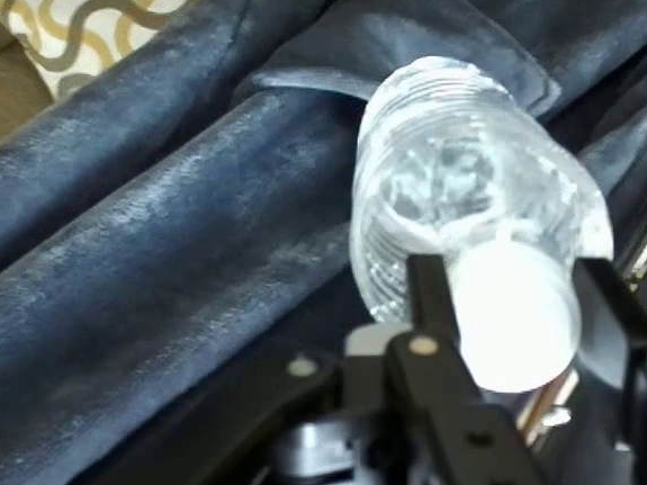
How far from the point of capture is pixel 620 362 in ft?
0.442

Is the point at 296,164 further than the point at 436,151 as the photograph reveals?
Yes

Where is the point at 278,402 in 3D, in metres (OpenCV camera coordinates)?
(-0.006, 0.022, 0.113)

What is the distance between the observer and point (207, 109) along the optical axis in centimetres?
39.1

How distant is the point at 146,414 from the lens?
1.055ft

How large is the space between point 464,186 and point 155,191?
180mm

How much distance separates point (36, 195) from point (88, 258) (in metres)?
0.035

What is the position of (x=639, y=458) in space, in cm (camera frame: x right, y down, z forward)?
(5.1, 3.5, 13.1)

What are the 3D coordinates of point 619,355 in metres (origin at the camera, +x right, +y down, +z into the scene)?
(0.049, 0.019, 0.135)

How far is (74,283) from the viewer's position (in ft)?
1.066

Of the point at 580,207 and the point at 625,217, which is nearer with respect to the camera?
the point at 580,207

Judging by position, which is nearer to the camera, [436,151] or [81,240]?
[436,151]

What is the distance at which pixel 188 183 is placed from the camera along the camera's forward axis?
35.8 centimetres

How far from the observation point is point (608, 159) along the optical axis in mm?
471

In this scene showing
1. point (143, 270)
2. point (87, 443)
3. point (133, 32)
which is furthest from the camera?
point (133, 32)

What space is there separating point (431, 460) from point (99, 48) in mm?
1084

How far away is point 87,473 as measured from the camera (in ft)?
1.010

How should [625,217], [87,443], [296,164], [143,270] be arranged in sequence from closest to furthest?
[87,443]
[143,270]
[296,164]
[625,217]

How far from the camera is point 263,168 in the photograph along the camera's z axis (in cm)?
37.5

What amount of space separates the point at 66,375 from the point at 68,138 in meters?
0.098

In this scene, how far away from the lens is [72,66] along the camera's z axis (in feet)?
3.680

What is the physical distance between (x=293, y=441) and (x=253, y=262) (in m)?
0.254

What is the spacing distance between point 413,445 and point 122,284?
0.822 feet
